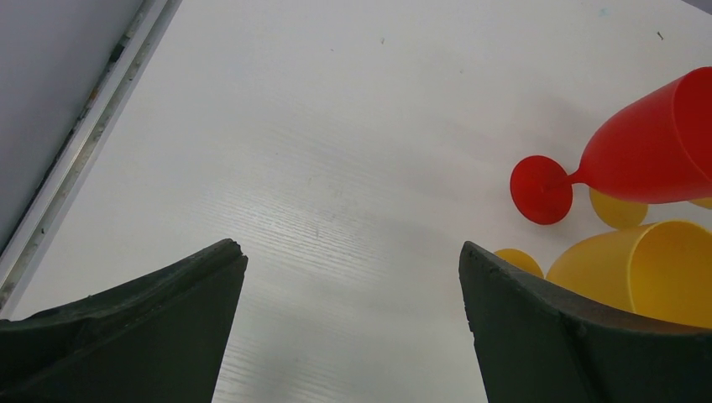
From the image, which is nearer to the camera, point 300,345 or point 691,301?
point 691,301

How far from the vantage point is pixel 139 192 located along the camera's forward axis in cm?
30.7

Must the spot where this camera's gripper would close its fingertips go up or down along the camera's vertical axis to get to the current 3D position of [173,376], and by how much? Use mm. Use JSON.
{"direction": "down", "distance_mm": 29}

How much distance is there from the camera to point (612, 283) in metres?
0.198

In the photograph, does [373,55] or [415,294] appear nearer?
[415,294]

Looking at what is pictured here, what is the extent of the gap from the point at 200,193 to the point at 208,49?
0.140m

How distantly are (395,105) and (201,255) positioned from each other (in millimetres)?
289

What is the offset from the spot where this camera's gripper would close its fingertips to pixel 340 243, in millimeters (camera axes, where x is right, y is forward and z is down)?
(-14, 182, 18)

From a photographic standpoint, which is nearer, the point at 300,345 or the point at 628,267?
the point at 628,267

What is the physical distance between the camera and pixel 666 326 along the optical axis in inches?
2.62

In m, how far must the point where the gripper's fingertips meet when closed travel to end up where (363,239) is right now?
0.188

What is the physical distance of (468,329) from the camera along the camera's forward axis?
34.0 centimetres

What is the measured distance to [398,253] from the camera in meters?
0.341

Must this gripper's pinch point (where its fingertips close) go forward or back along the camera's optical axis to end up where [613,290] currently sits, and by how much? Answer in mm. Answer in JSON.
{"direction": "forward", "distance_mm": 47}

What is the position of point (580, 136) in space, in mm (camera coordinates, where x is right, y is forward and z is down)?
(248, 408, -78)

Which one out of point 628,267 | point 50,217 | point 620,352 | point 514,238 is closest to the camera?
point 620,352

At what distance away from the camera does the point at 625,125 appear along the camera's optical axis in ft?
0.825

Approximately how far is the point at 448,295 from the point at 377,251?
80 millimetres

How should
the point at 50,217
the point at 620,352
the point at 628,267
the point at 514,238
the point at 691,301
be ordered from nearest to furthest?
1. the point at 620,352
2. the point at 628,267
3. the point at 691,301
4. the point at 50,217
5. the point at 514,238

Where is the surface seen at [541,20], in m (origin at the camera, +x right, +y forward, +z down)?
(0.216, 0.429, -0.220)

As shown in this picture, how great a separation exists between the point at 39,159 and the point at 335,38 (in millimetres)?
295

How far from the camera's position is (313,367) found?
12.11 inches

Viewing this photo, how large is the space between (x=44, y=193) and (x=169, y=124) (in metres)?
0.118

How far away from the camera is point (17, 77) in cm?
27.8

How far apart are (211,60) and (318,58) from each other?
0.334 feet

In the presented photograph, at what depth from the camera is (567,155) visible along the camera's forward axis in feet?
1.308

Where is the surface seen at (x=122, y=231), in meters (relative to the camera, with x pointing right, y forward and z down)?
(-0.197, 0.299, 0.021)
